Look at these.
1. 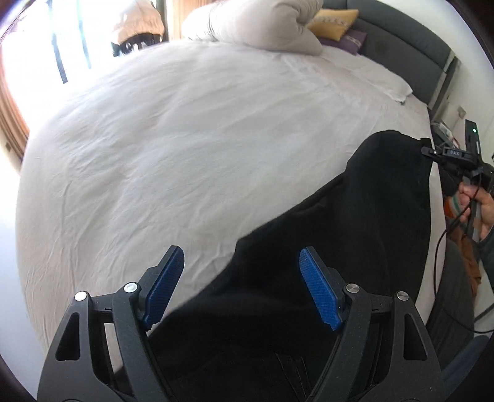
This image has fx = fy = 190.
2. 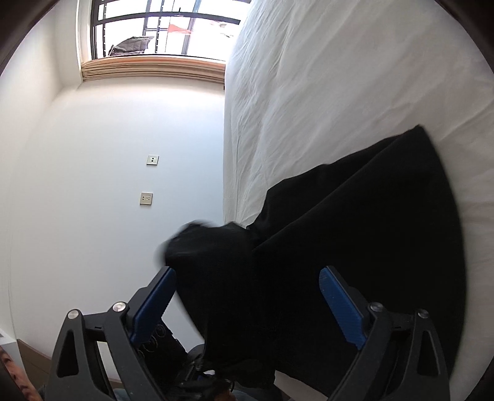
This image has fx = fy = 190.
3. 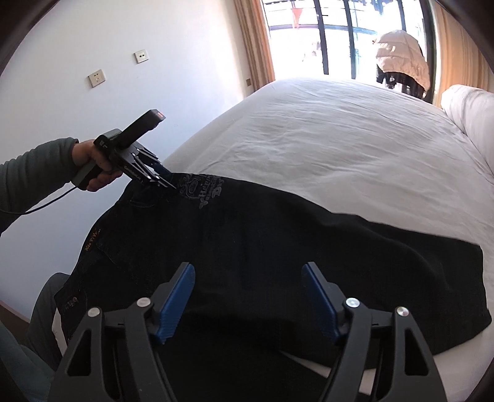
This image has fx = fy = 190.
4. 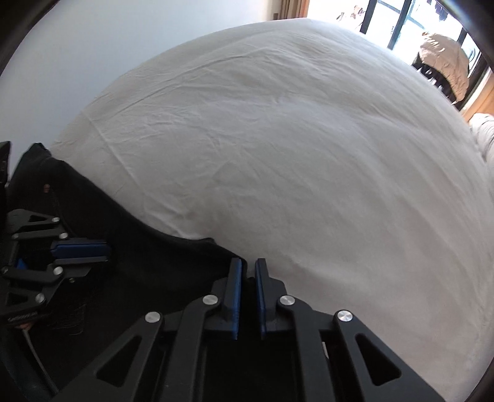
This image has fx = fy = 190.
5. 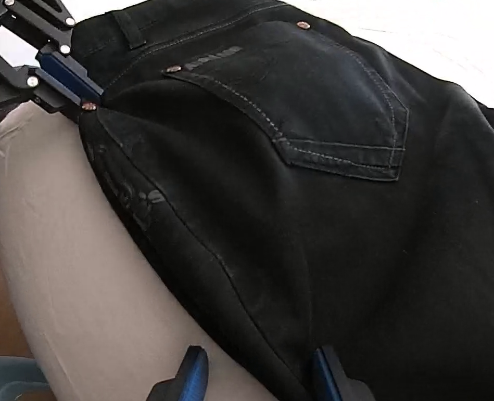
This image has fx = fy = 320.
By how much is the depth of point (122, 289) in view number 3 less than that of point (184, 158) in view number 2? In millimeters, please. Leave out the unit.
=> 1219
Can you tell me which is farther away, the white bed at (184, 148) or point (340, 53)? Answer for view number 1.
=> point (340, 53)
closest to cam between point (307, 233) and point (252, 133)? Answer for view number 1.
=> point (307, 233)
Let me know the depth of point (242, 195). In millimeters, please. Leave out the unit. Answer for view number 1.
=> 250
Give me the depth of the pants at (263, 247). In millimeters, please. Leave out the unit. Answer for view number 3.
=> 231
